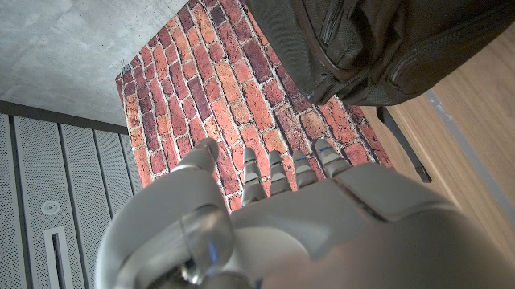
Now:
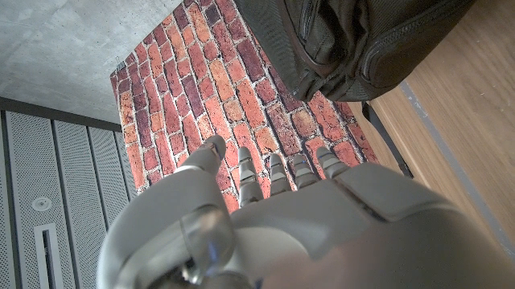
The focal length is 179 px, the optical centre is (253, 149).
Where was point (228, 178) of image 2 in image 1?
[237, 181]
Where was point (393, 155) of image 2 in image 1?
[409, 157]
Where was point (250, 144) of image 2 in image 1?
[258, 147]
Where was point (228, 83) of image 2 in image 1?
[235, 85]
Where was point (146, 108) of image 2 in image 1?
[152, 111]
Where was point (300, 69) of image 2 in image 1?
[316, 73]
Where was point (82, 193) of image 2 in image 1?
[89, 197]
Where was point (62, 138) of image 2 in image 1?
[68, 141]
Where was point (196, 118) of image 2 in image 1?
[203, 120]
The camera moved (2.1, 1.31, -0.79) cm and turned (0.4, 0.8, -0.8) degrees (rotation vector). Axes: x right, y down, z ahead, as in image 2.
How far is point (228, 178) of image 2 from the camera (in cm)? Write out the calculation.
Match in image 1: (237, 181)
Lens distortion: small
Without the rotation = (237, 181) rotated by (-0.4, -0.8, 0.8) degrees = (234, 182)
Parallax in x = 234 - 228 = 6 px, too small to triangulate
Estimated depth ≈ 65.2 cm
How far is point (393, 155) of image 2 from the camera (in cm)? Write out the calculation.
Match in image 1: (409, 157)
Lens distortion: small
Without the rotation = (409, 157) rotated by (-0.4, -0.8, 0.8) degrees = (405, 160)
Parallax in x = 405 - 393 = 12 px
Pixels from centre = 405 - 253 = 152 px
Depth = (focal length · move right - pixels from centre · move ahead) / parallax = (179 · 2.1 - 152 · (-0.79)) / 12 = (375.9 - (-120.08)) / 12 = 495.98 / 12 = 41.3 cm
